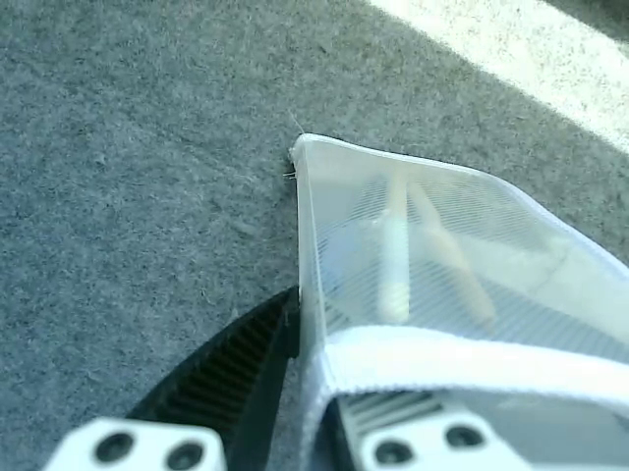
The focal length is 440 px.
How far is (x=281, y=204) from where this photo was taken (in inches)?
10.86

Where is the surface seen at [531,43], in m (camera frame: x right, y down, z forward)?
(0.140, -0.124, 0.286)

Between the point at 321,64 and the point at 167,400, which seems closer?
the point at 167,400

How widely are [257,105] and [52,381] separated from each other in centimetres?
20.9

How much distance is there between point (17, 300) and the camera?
0.268 meters

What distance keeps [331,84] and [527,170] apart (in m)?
0.136

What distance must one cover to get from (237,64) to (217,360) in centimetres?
22.1

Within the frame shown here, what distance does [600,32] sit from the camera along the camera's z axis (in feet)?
0.948

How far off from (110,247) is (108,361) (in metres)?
0.069

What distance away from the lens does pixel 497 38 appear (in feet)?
0.935

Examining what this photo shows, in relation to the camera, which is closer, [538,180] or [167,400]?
[167,400]

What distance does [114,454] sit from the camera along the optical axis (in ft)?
0.241

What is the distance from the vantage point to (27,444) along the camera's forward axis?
0.268 metres

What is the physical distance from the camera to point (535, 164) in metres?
0.286

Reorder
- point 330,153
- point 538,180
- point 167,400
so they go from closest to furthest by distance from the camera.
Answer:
point 167,400 → point 330,153 → point 538,180

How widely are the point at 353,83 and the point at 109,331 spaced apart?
214 millimetres

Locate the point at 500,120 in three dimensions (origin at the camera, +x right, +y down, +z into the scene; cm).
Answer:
(12.0, -7.4, 28.5)

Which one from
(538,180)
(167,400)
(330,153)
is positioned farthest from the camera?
(538,180)

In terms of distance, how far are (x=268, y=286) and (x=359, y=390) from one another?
193 millimetres

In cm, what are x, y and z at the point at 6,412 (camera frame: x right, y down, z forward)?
(-18.6, 10.7, 26.7)

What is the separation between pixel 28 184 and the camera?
0.268m

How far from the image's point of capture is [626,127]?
0.950 feet
